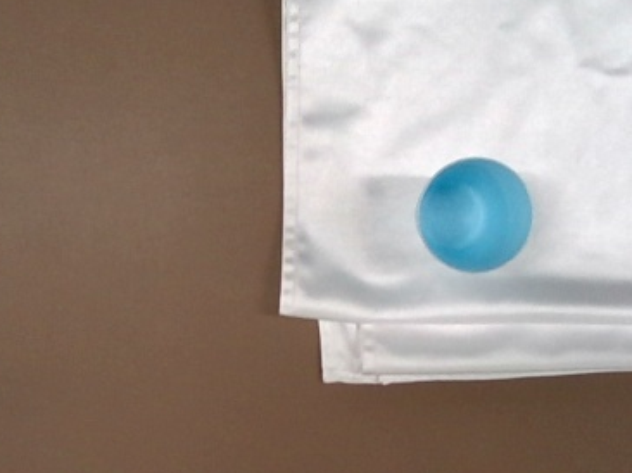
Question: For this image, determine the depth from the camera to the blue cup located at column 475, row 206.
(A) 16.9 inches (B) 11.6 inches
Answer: A

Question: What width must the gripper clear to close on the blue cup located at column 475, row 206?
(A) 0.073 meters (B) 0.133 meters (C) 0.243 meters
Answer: A

